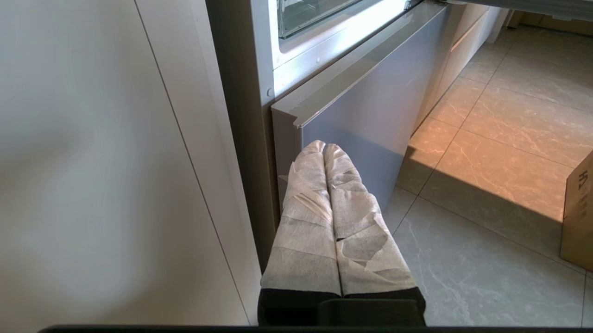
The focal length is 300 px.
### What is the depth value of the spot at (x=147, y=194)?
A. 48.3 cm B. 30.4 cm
B.

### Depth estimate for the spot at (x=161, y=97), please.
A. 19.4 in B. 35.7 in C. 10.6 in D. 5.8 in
C.

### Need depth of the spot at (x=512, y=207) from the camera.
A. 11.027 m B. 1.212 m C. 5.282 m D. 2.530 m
B.

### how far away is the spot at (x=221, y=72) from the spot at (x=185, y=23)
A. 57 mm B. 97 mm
B.

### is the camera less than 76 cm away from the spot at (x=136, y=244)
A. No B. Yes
B.

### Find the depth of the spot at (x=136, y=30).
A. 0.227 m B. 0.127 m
A.

